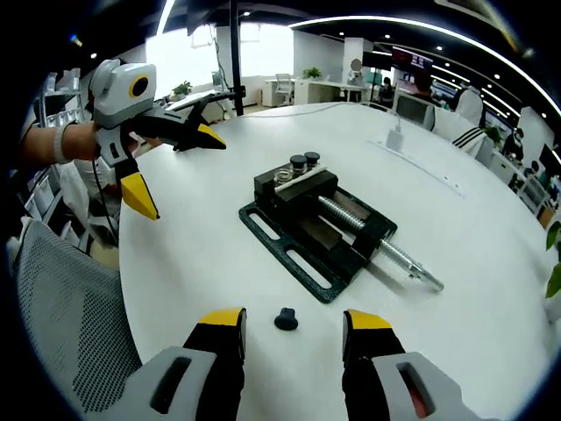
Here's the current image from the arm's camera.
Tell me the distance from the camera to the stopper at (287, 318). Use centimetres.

Around 13 centimeters

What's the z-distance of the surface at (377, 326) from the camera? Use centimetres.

Around 8 centimeters

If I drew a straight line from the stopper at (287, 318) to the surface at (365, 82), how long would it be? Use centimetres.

Around 442 centimeters

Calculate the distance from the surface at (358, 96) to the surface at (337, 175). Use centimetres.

Around 411 centimeters

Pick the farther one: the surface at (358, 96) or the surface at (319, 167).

The surface at (358, 96)

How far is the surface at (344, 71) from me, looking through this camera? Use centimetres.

Around 344 centimeters

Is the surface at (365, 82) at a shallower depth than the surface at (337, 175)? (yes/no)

No

